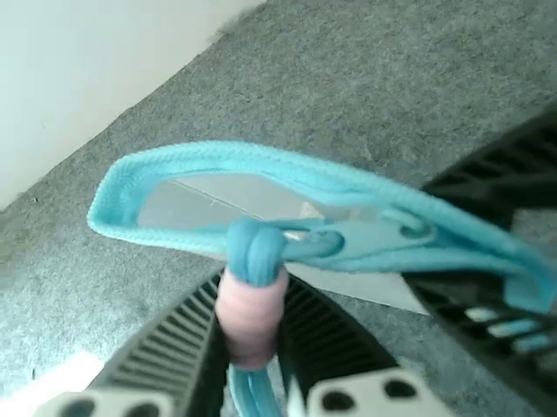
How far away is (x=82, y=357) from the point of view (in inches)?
14.01

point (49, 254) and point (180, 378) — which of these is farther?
point (49, 254)

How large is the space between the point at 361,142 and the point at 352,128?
0.015m

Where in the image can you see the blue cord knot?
(252, 247)

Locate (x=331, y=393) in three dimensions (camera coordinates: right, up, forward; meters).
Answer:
(0.010, -0.034, 0.073)

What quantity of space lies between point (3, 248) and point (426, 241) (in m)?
0.491

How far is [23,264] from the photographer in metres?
0.422

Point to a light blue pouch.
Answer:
[261,187]

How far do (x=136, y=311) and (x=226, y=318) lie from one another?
0.921 ft

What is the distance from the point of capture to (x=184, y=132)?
15.24 inches

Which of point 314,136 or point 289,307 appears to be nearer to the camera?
point 289,307

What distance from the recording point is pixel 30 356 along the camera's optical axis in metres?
0.379

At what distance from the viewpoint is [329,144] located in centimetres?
32.2

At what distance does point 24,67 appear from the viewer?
38.0cm

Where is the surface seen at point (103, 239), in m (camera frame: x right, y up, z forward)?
(-0.173, -0.028, 0.389)

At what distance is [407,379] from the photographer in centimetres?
7.6

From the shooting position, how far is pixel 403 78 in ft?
1.024

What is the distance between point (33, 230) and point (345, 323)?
1.443 ft

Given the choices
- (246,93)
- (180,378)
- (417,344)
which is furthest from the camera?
(246,93)
